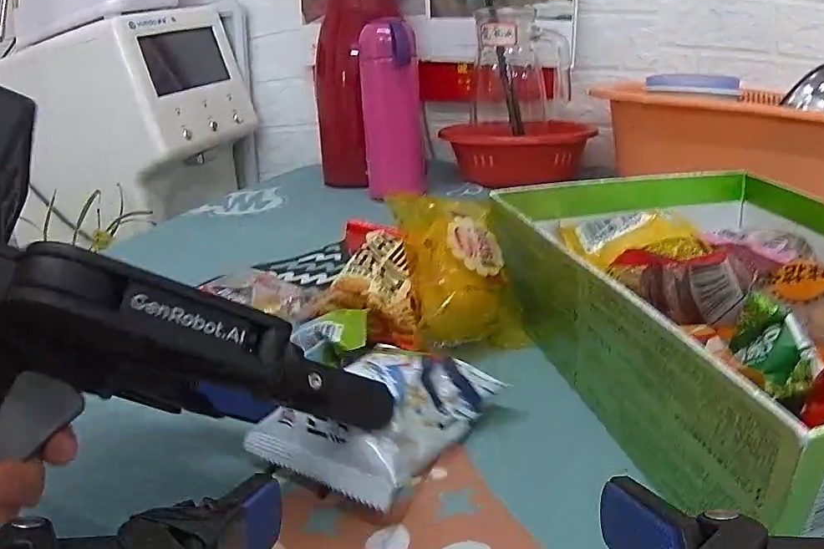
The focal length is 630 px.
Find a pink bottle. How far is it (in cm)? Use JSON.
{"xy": [387, 45], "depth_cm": 59.2}
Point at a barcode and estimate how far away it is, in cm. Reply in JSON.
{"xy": [716, 290], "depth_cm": 28.3}
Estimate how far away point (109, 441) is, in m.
0.281
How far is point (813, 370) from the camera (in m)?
0.215
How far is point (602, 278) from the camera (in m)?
0.246
